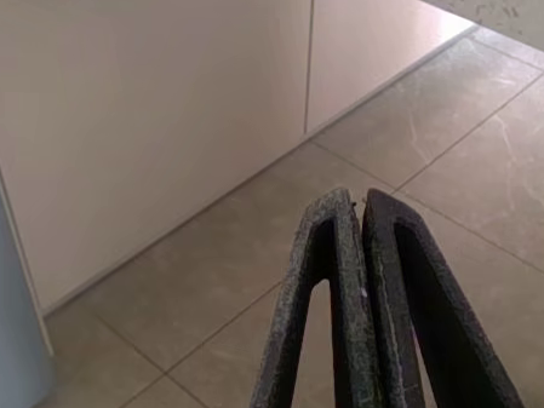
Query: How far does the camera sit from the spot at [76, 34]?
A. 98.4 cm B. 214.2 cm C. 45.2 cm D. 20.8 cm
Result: A. 98.4 cm
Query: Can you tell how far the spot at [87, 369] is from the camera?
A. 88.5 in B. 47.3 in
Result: B. 47.3 in
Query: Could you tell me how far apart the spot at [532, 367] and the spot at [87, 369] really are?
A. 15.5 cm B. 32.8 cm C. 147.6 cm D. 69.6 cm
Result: D. 69.6 cm
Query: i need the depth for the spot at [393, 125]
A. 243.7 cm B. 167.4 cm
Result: B. 167.4 cm
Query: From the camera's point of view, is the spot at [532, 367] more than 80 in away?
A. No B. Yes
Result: A. No
